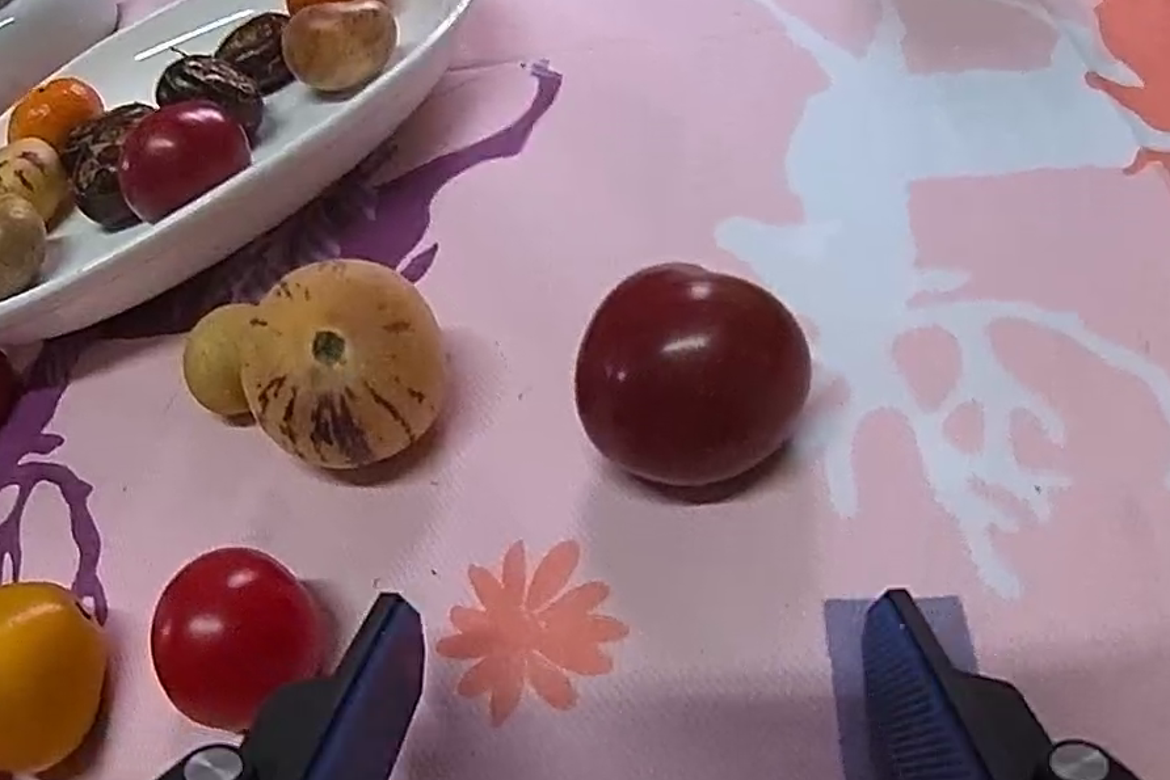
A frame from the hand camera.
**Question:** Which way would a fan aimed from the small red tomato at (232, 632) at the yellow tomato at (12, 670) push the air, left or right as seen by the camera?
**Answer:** left

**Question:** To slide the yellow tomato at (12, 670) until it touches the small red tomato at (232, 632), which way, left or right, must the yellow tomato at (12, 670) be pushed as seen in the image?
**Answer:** right

